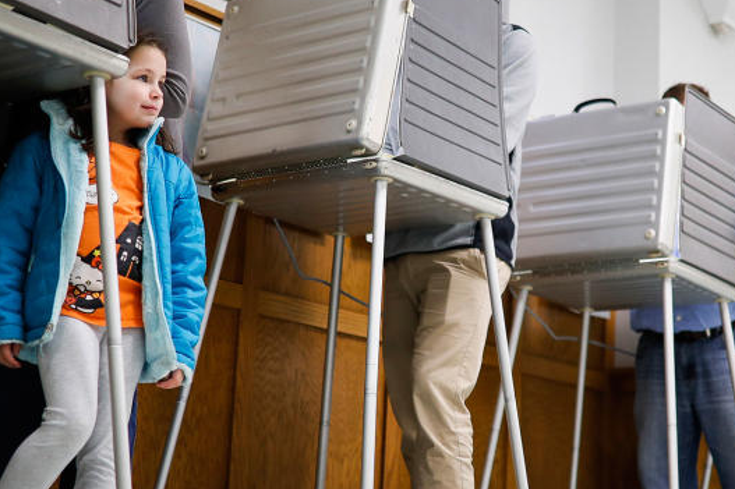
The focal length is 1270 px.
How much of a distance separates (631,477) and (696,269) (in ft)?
3.86

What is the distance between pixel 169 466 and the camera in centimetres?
248

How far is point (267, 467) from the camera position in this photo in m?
2.81

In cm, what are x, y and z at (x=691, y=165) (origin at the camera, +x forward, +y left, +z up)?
(304, -78, 19)

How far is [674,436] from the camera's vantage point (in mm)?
2796

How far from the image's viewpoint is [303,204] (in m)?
2.54

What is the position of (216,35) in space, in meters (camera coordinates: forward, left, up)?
(2.85, 0.33, 0.47)

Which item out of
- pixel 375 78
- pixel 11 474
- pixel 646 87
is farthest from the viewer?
pixel 646 87

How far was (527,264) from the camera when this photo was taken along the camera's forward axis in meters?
3.11

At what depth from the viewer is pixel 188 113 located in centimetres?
266

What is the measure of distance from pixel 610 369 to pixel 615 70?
3.69 feet

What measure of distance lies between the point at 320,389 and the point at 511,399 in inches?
26.0

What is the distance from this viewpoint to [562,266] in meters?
3.08

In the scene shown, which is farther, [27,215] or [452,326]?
[452,326]

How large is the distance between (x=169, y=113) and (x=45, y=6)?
1.75 ft

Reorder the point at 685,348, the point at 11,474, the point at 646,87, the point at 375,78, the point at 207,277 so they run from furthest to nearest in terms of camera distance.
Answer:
the point at 646,87 > the point at 685,348 > the point at 207,277 > the point at 375,78 > the point at 11,474

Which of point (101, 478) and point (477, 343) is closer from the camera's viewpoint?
point (101, 478)

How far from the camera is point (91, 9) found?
1810 millimetres

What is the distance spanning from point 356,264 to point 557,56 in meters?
1.44

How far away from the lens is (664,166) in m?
2.92

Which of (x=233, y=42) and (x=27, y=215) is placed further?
(x=233, y=42)

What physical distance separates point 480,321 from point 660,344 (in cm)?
105

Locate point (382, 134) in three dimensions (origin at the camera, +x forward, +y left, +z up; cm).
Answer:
(218, -3, 19)
